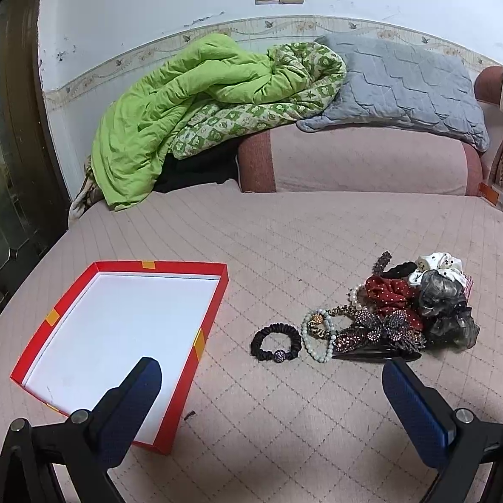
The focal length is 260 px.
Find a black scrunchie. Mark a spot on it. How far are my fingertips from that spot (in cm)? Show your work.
Where the fingertips would meet: pixel (272, 352), depth ≈ 13.1 cm
Black scrunchie: pixel (280, 356), depth ≈ 26.7 cm
Forward = object depth - fingertip depth = 26.7 - 13.1 = 13.6 cm
Right of the fingertips ≈ 0.9 cm
Down from the fingertips ≈ 4.1 cm
Distance = sqrt(forward^2 + right^2 + down^2) = sqrt(13.6^2 + 0.9^2 + 4.1^2) = 14.2 cm
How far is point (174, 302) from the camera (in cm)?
34.2
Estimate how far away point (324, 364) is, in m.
0.264
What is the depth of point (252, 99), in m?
0.579
